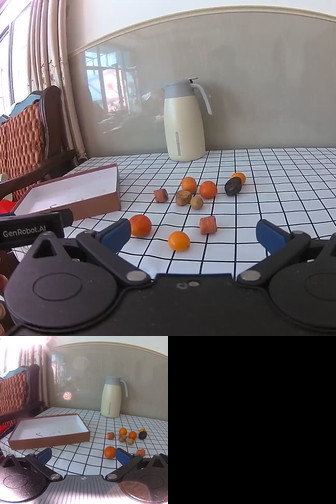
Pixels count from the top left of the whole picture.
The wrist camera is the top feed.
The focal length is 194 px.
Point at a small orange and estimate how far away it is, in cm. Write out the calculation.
Location: (179, 241)
Opposite edges: (168, 237), (190, 245)
Size in the image = √((190 − 168)² + (245 − 237)²) = 23 px
Real size ≈ 3.5 cm
Depth = focal length × real size ÷ size in the image = 194 × 3.5 ÷ 23 = 29.5 cm
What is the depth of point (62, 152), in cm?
72.7
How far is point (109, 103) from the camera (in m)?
0.75
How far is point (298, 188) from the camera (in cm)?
41.1
